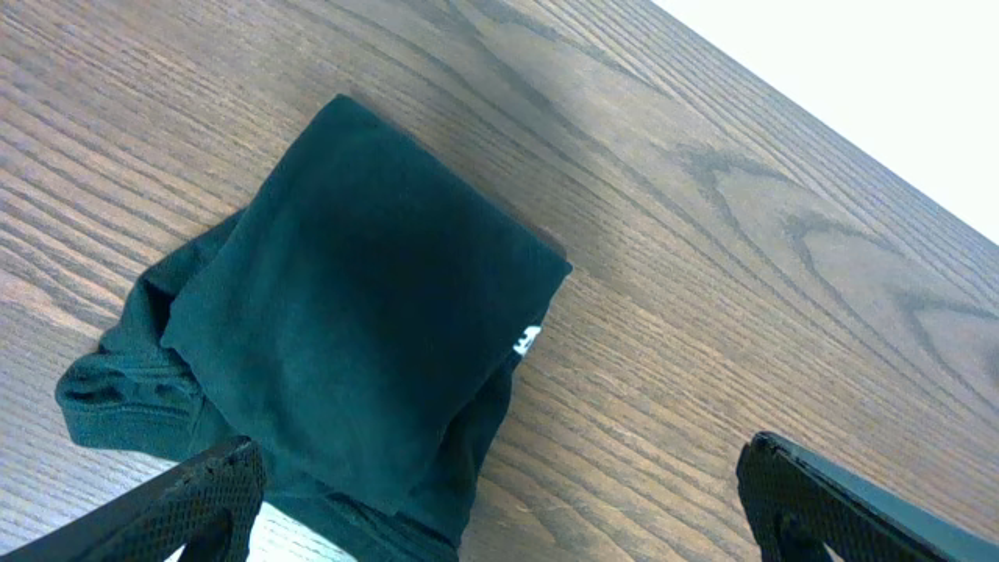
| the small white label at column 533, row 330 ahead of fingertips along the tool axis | 6.2 in |
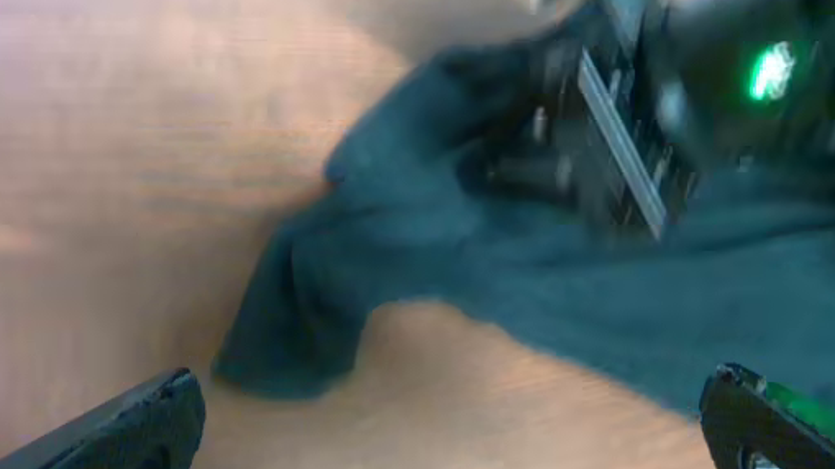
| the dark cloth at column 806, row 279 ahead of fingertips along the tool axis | 8.5 in |
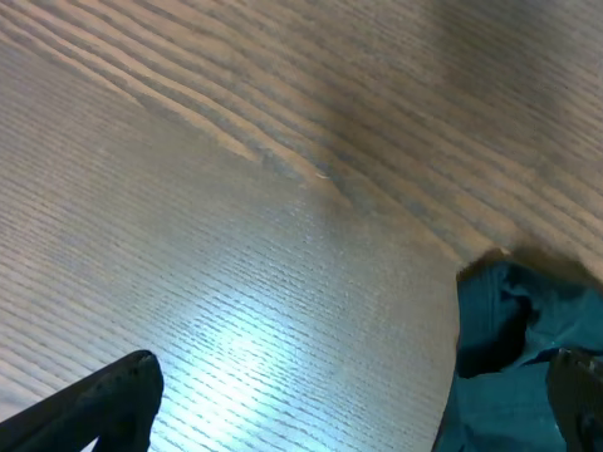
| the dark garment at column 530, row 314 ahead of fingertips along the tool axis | 4.4 in |
